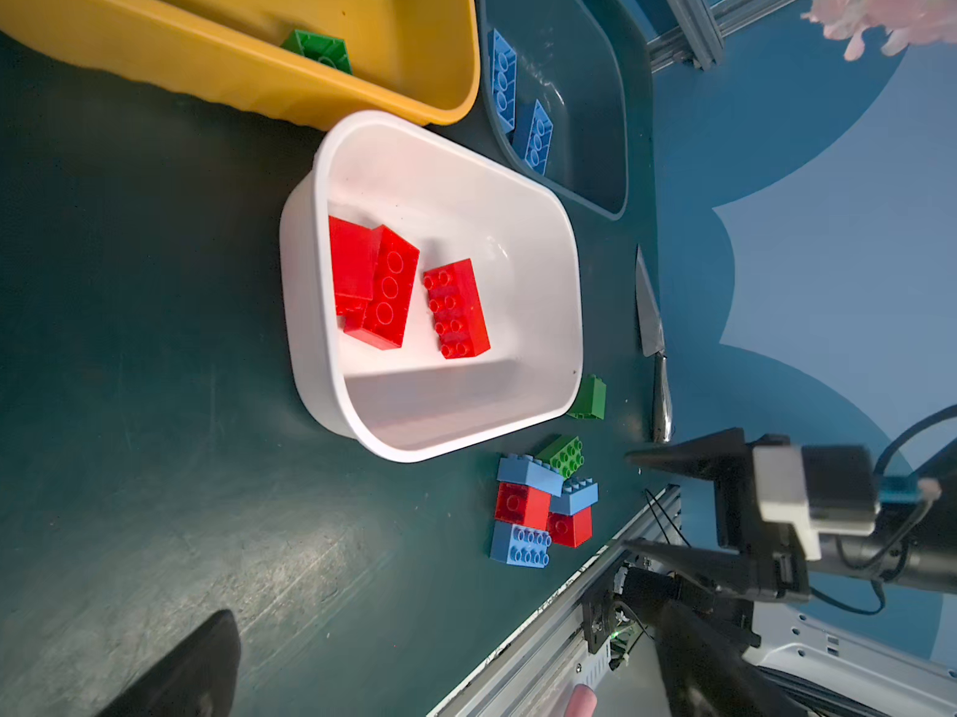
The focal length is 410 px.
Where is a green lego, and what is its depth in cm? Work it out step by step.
Pixel: (322, 48)
Opposite edges: (289, 36), (348, 58)
Apparent size = √((348 − 289)² + (58 − 36)²) = 63 px
True size ≈ 3.3 cm
Depth = focal length × true size ÷ apparent size = 410 × 3.3 ÷ 63 = 21.5 cm
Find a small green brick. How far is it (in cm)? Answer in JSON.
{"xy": [588, 403], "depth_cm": 44.8}
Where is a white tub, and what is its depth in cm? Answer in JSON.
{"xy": [416, 403], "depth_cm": 29.7}
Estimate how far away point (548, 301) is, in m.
0.36
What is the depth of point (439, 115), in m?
0.23
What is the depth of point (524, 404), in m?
0.34
